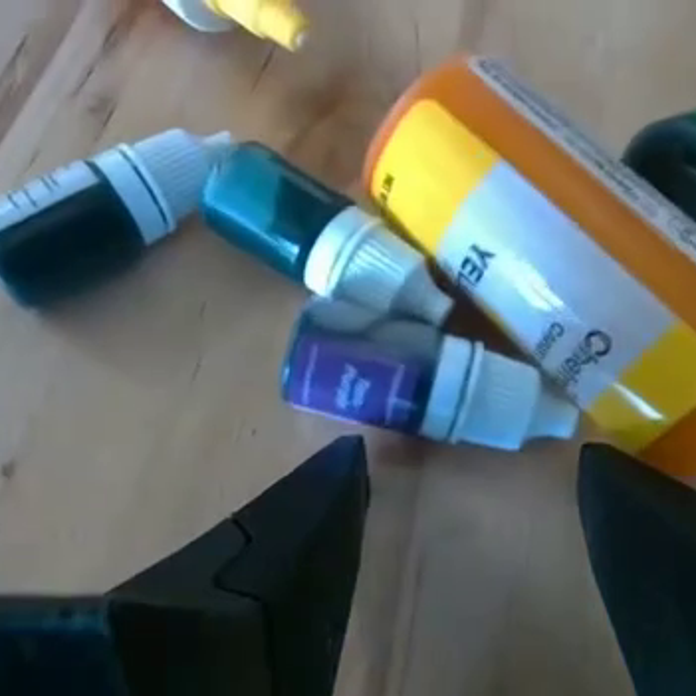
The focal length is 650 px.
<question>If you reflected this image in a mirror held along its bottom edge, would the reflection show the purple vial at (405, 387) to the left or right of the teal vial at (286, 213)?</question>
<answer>Right</answer>
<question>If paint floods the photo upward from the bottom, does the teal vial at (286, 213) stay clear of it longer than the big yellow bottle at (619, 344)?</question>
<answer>Yes</answer>
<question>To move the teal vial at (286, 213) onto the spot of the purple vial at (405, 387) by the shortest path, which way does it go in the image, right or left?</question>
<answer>Right</answer>
